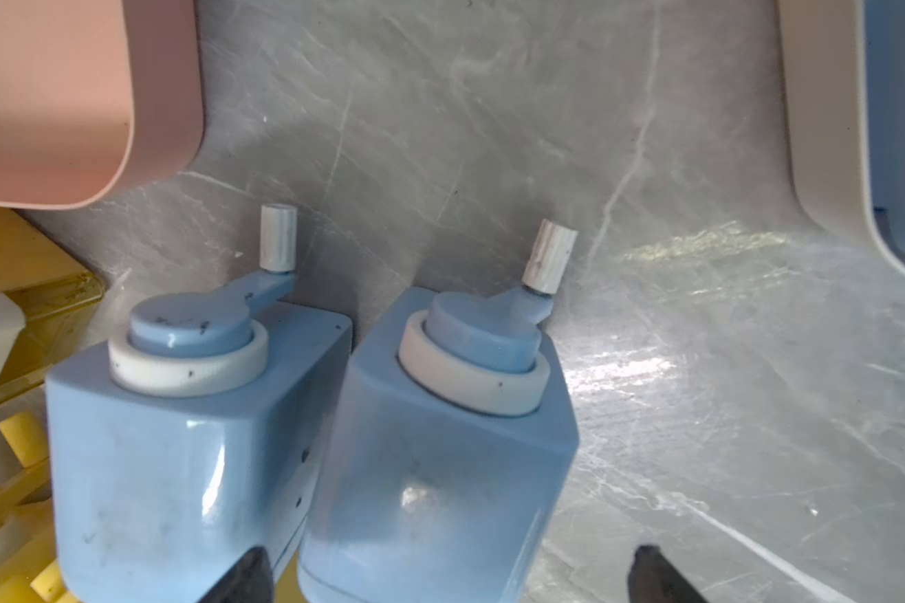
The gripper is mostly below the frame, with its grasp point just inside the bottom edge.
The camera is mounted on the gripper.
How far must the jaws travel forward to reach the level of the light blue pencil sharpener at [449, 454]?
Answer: 1.0 centimeters
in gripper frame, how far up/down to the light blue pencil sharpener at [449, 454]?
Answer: 2.1 centimeters up
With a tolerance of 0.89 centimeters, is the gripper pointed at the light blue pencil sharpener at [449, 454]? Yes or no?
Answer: no
